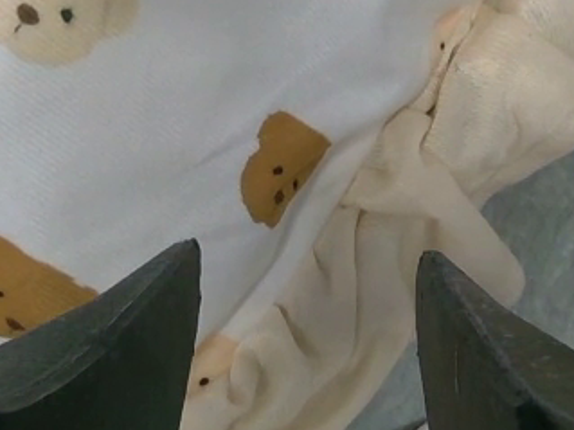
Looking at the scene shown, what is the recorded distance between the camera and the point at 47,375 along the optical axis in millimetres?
84

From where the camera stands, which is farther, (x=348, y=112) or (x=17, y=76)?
(x=348, y=112)

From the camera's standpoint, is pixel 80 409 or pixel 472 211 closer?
pixel 80 409

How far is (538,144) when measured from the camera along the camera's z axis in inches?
8.96

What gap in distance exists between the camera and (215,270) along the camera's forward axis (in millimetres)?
201

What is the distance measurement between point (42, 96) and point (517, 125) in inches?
5.74

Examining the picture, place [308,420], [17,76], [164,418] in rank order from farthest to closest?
[308,420] → [17,76] → [164,418]

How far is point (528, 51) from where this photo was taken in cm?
22.7

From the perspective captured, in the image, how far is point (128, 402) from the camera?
0.338 feet

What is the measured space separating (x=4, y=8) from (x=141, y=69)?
34mm

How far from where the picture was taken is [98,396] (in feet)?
0.29

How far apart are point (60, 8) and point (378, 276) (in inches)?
4.92

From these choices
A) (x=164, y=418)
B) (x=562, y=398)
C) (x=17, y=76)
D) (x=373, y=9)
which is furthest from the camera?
(x=373, y=9)

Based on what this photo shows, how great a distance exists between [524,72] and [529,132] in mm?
20

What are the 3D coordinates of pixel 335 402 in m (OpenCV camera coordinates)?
(0.016, 0.060, 0.228)

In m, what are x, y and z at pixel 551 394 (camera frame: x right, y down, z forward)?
(0.028, 0.019, 0.074)

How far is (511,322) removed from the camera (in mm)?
100

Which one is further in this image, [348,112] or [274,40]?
[348,112]

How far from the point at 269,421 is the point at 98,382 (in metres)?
0.14

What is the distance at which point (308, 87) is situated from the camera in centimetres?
19.7

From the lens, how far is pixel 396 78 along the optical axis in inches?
8.50

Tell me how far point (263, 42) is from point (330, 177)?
2.06 inches

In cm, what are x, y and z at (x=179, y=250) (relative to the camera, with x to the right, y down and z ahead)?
(-2.1, 0.7, 14.2)
